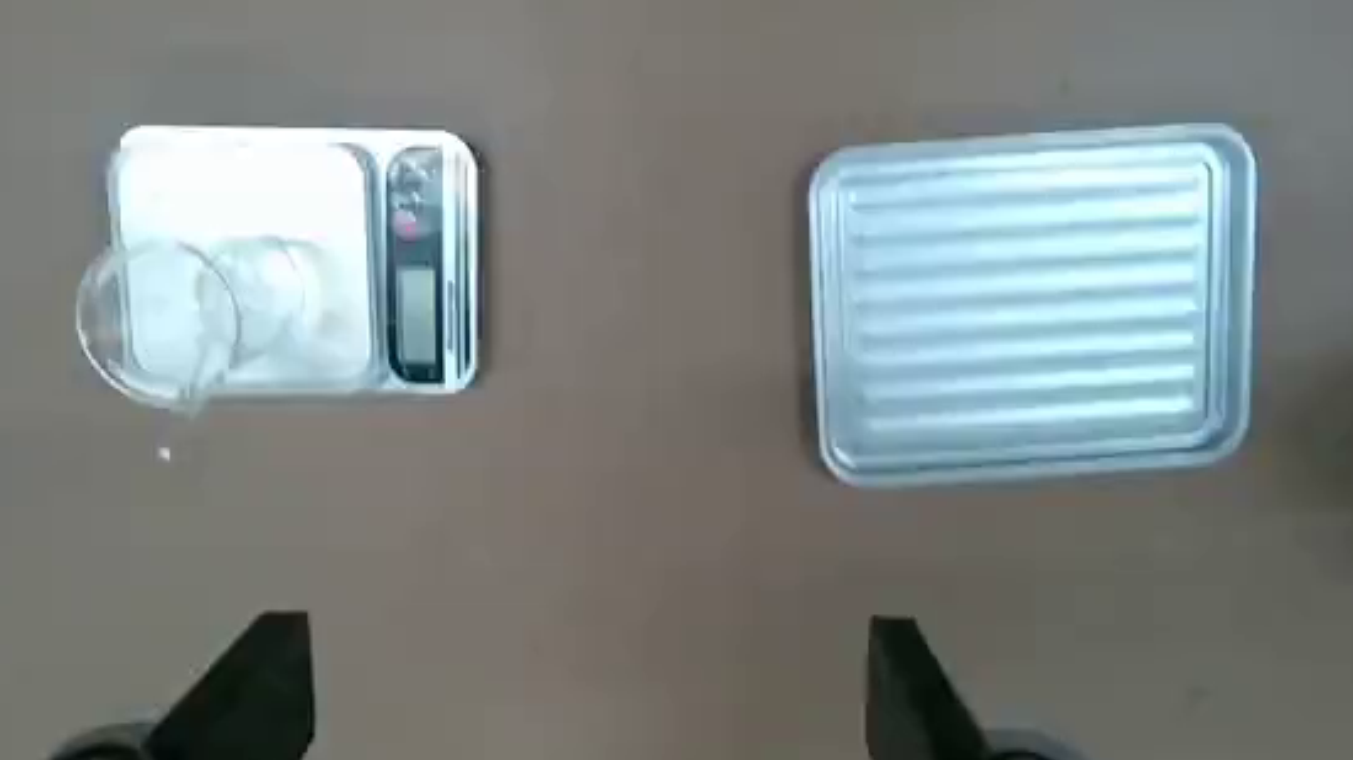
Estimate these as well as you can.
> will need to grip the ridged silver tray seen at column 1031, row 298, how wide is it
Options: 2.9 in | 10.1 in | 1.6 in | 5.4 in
10.1 in
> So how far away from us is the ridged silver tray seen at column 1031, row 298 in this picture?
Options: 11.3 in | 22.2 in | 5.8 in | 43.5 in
22.2 in
